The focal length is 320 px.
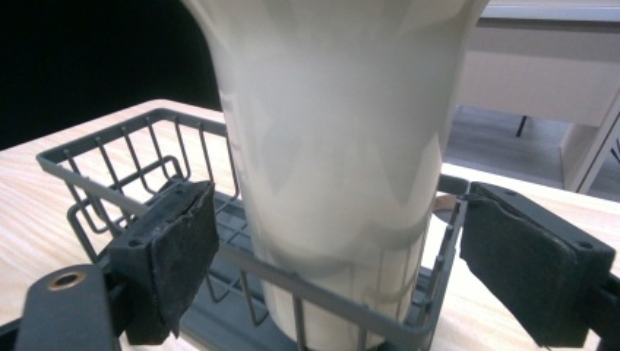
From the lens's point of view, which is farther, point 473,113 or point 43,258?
point 473,113

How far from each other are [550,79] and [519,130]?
75.0cm

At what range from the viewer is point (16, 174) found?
0.370 metres

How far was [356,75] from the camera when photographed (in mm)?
74

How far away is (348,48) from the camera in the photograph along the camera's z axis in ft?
0.234

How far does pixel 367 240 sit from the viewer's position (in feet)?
0.332

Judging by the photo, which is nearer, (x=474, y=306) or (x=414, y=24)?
(x=414, y=24)

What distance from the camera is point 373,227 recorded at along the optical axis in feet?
0.324

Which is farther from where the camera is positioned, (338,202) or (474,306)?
(474,306)

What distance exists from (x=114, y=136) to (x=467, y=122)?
224.9cm

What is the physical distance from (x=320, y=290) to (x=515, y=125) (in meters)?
2.393

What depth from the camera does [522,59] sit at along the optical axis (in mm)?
1251

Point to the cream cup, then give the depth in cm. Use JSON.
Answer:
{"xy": [337, 160], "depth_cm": 8.6}

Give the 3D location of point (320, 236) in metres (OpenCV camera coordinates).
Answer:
(0.004, 0.019, 0.101)

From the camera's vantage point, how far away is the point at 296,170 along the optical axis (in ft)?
0.298

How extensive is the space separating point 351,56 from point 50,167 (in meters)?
0.195

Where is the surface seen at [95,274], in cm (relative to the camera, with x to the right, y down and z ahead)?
(-4.0, 1.9, 5.9)

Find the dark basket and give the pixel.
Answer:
(110, 176)

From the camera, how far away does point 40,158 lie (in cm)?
18.6
